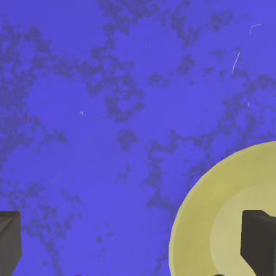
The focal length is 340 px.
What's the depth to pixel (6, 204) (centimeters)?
24.1 centimeters
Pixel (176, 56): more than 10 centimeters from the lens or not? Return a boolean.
true
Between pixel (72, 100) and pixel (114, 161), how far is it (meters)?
0.054 meters
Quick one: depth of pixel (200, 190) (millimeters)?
232 millimeters
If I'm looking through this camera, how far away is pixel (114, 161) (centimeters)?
24.5 centimeters
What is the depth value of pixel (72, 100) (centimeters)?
23.6 centimeters
